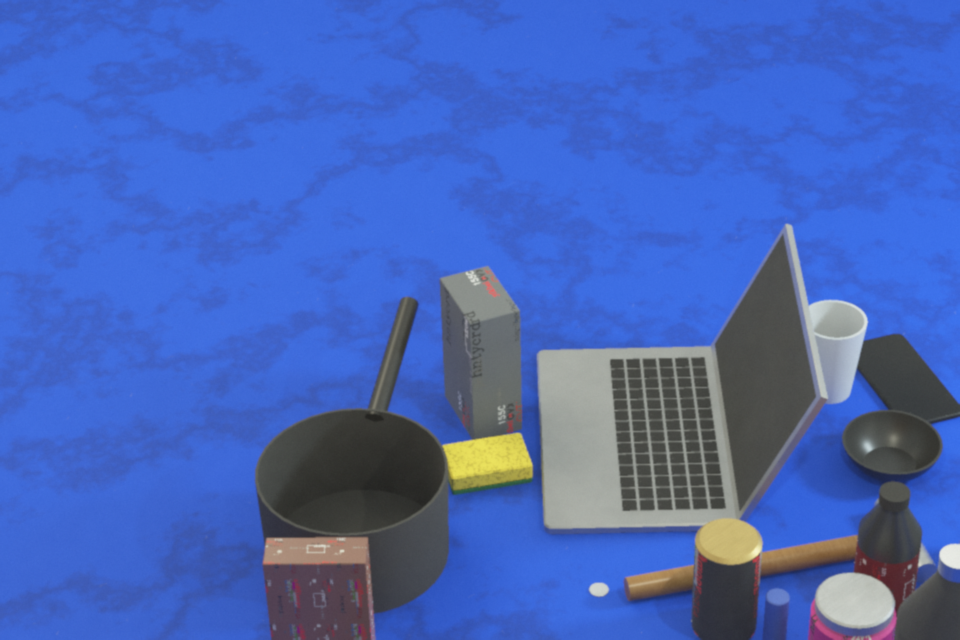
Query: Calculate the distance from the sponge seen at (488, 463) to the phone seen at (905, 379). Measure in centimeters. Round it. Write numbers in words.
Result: fifty-one centimetres
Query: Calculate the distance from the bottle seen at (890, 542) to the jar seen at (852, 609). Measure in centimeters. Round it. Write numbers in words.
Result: nine centimetres
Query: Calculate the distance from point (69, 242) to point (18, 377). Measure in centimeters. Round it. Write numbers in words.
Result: twenty-eight centimetres
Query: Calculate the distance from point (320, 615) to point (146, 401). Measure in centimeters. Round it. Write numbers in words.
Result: fifty-two centimetres
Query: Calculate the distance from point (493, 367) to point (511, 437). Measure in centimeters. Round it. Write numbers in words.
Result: eight centimetres
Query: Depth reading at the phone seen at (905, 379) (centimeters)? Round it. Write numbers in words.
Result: two hundred fifty-one centimetres
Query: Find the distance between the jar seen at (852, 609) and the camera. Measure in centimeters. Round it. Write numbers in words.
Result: two hundred seven centimetres
